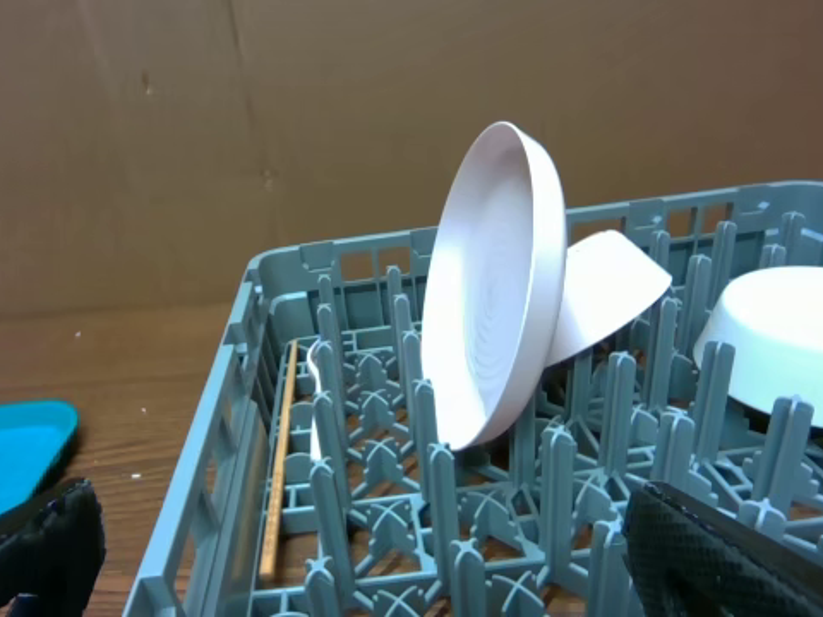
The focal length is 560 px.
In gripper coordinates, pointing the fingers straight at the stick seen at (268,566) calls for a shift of 4.7 centimeters left and 15.6 centimeters down.
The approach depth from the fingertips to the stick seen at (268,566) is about 12.1 centimeters.
